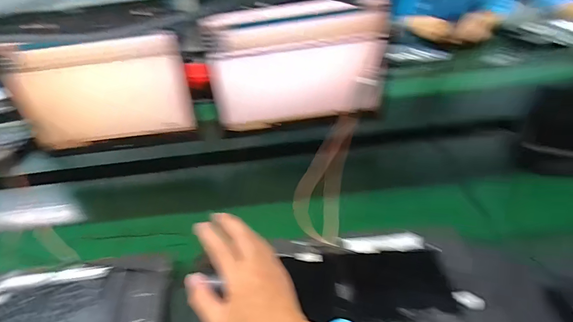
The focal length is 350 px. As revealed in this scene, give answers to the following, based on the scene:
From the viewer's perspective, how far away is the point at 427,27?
1.204 metres

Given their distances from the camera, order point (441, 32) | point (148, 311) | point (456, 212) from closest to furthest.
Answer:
point (148, 311), point (456, 212), point (441, 32)

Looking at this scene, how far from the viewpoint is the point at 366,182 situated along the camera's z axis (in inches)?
32.12

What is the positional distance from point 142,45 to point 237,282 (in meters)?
0.510

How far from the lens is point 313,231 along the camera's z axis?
0.559m

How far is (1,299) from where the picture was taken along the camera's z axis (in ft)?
1.598

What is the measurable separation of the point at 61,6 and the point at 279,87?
0.446 m

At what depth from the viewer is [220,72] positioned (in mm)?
685

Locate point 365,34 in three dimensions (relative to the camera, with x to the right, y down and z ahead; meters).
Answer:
(0.147, -0.240, 0.678)

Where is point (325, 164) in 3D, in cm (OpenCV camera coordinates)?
(5.9, 0.5, 53.8)

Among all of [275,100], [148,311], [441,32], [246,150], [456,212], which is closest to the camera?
[148,311]

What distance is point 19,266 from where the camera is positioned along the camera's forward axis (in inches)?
20.82

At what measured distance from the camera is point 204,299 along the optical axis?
0.363 metres

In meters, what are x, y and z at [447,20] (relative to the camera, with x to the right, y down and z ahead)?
(0.533, -0.468, 1.217)

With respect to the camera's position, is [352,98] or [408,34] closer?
[352,98]

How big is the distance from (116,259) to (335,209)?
14.22 inches

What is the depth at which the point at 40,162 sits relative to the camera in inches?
34.07

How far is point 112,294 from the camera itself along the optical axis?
48.8 centimetres

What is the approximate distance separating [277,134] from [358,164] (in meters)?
0.199

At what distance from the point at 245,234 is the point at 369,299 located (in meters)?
0.459

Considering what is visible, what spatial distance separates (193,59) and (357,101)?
35.5cm

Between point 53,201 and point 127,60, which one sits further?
point 53,201

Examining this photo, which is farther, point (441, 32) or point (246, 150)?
point (441, 32)
